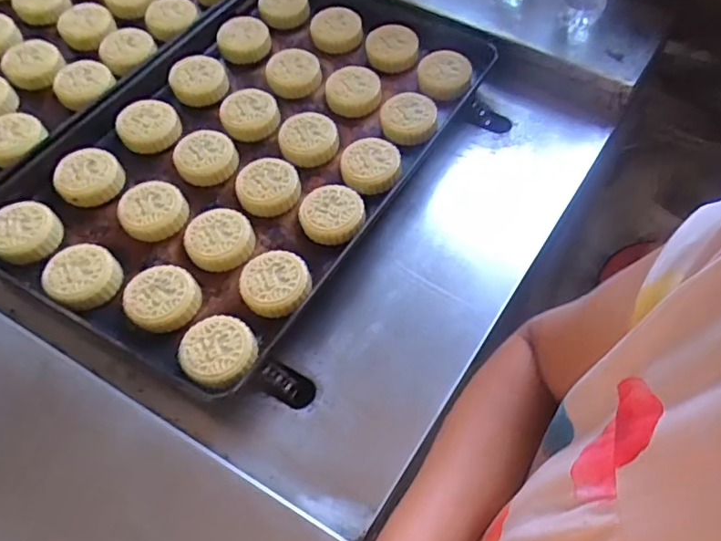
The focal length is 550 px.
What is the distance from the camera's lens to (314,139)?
0.712 m

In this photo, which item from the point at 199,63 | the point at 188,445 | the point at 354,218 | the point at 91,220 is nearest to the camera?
the point at 188,445

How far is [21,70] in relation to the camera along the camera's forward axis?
0.821 metres

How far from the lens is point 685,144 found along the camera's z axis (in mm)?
974

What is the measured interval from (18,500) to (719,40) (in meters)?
1.157

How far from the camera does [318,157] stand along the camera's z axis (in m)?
0.714

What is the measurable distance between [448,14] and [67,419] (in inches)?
27.77

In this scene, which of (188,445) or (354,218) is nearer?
(188,445)

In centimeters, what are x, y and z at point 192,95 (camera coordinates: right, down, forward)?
(-21.5, -22.6, 79.1)

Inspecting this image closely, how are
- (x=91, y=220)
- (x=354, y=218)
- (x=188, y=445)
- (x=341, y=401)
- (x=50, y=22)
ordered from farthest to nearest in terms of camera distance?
(x=50, y=22)
(x=91, y=220)
(x=354, y=218)
(x=341, y=401)
(x=188, y=445)

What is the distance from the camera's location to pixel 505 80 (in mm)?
798

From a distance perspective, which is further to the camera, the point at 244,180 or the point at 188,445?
the point at 244,180

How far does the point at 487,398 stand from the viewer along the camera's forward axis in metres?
0.333

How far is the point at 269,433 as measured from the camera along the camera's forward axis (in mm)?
553

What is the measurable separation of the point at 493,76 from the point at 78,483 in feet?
2.315

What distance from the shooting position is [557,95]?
0.779m

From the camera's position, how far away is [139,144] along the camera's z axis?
74.5cm

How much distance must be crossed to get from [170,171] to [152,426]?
13.32 inches

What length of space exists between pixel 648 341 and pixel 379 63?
0.660 meters

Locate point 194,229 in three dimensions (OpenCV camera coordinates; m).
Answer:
(-0.179, -0.042, 0.645)

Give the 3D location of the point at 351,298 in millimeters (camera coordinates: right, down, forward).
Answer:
(-7, 35, 634)

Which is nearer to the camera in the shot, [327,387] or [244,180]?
[327,387]

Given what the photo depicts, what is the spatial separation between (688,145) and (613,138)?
1.042 ft
